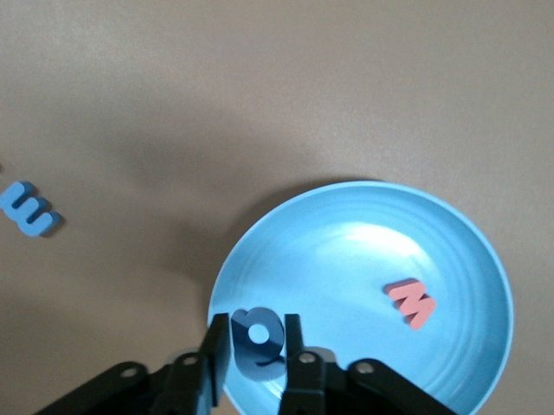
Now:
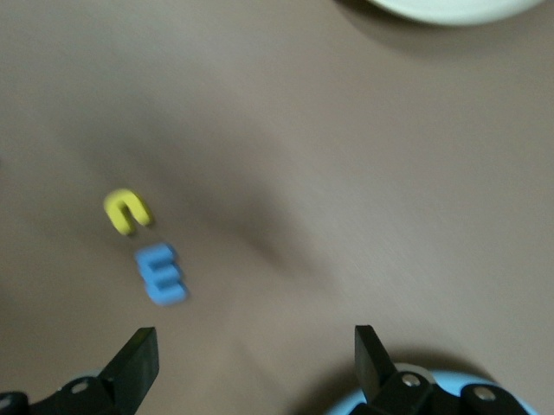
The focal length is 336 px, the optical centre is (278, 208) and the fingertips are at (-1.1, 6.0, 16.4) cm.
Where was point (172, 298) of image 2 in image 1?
[44, 226]
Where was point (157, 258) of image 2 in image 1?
[17, 196]
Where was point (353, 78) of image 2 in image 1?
out of view
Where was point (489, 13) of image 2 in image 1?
out of view
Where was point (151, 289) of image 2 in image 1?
[22, 225]
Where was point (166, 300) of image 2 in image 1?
[39, 229]
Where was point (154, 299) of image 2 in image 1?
[27, 232]
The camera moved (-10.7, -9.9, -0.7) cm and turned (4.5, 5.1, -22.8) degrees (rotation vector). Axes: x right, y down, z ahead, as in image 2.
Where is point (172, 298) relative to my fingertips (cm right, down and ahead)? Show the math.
In image 1: (44, 226)
Lens distortion: small
Corrected for the turn = (44, 226) rotated by (-4.5, -5.1, 22.8) degrees = (5, 149)
Parallax in x = 5 - 172 = -167 px
Pixels from centre = 5 - 278 = -273 px
Depth = (focal length * move right - pixels from centre * move ahead) / parallax = (336 * (-10.7) - (-273) * (-0.7)) / (-167) = (-3595.2 - 191.1) / (-167) = -3786.3 / (-167) = 22.7 cm
Right of the camera = (x - centre x) * depth / focal length = (172 - 278) * 22.7 / 336 = -7.2 cm
Down from the camera = (y - centre y) * depth / focal length = (298 - 208) * 22.7 / 336 = 6.1 cm
Offset = (right, down, depth) - fingertips = (-7.2, 6.1, 22.7) - (-1.1, 6.0, 16.4) = (-6.1, 0.1, 6.3) cm
Would the fingertips close on that exact spot? no
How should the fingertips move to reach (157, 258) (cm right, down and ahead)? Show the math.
In image 1: (17, 196)
Lens distortion: small
Corrected for the turn = (17, 196) rotated by (-4.5, -5.1, 22.8) degrees = (-8, 109)
Parallax in x = -8 - 157 = -165 px
Pixels from centre = -8 - 278 = -286 px
Depth = (focal length * move right - pixels from centre * move ahead) / parallax = (336 * (-10.7) - (-286) * (-0.7)) / (-165) = (-3595.2 - 200.2) / (-165) = -3795.4 / (-165) = 23.0 cm
Right of the camera = (x - centre x) * depth / focal length = (157 - 278) * 23.0 / 336 = -8.3 cm
Down from the camera = (y - centre y) * depth / focal length = (258 - 208) * 23.0 / 336 = 3.4 cm
Offset = (right, down, depth) - fingertips = (-8.3, 3.4, 23.0) - (-1.1, 6.0, 16.4) = (-7.2, -2.6, 6.6) cm
Would the fingertips close on that exact spot? no
